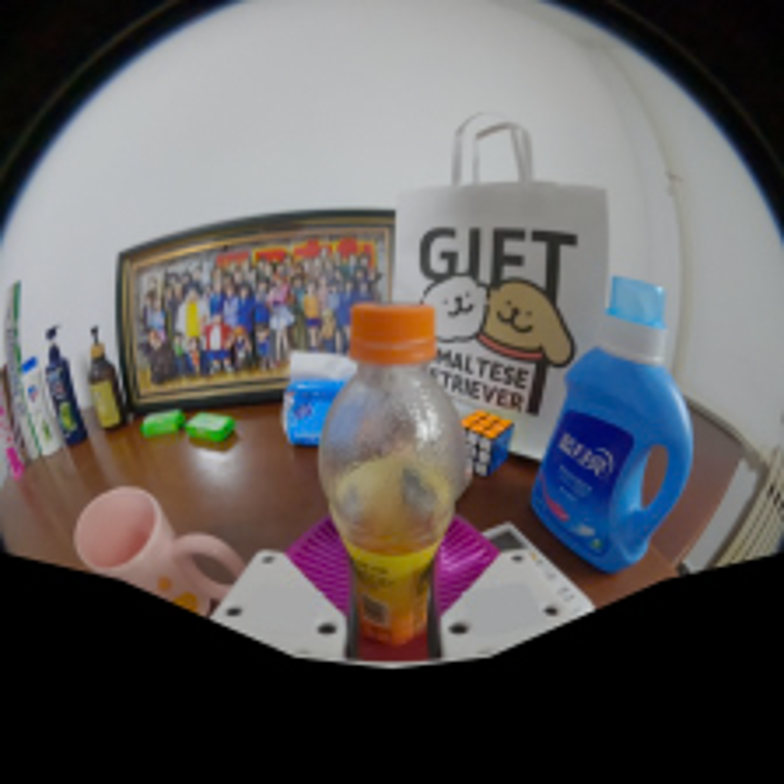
Q: Relative position in the image: is the blue detergent jug right or left of the orange cap at (393, 334)?
A: left
B: right
A: B
Q: Seen from the camera, does the blue detergent jug have to move closer or farther to get over to the orange cap at (393, 334)?
A: closer
B: farther
A: A
Q: Assess: is the orange cap at (393, 334) narrow enough for a finger spread of 0.037 metres?
A: No
B: Yes
A: B
Q: Moving the white gift bag at (498, 281) toward the blue detergent jug: up or down, as seen in the picture?
A: up
B: down
A: B
Q: Is the orange cap at (393, 334) supposed to come closer to the camera or go farther from the camera to get to the white gift bag at (498, 281)?
A: farther
B: closer
A: A
Q: I need the blue detergent jug at the white gift bag at (498, 281). Do I move it left or right in the picture?
A: right
B: left
A: B
